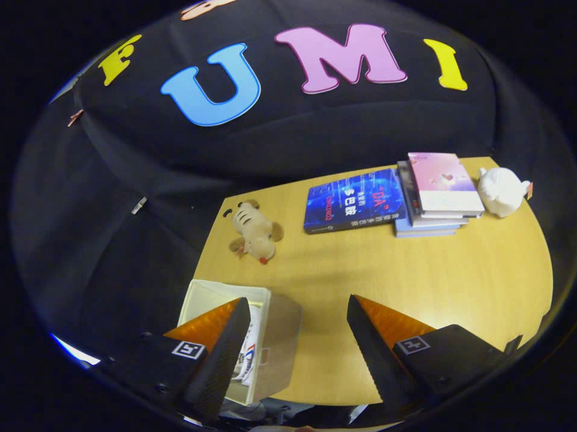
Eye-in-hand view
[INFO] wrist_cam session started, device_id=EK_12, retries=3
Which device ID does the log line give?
EK_12
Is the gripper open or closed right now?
It's open.
the wooden table at (449, 281) or the blue book at (354, 201) nearer to camera
the wooden table
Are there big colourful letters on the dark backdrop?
Yes, there are.
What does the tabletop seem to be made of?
Light-coloured wood
what's the real distance the spot at (421, 135) to the blue book at (354, 201)
No need to be exact.
~440 millimeters
Estimate depth: the spot at (350, 107). No need to be exact.
~531 millimeters
I'd like to know the distance between the spot at (453, 168) and the spot at (255, 233). No need to be exact.
~609 millimeters
